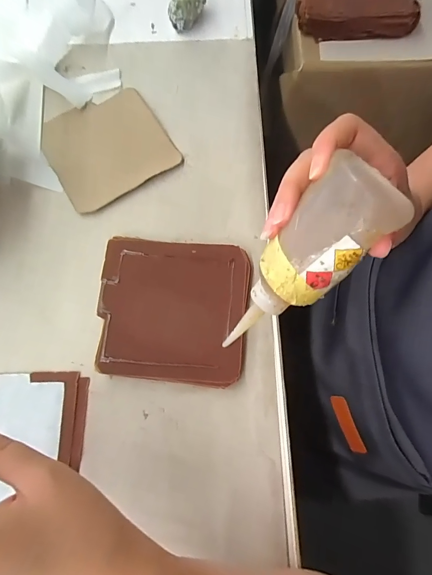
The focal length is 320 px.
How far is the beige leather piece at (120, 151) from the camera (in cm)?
36.1
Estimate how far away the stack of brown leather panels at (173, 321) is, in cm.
30.3
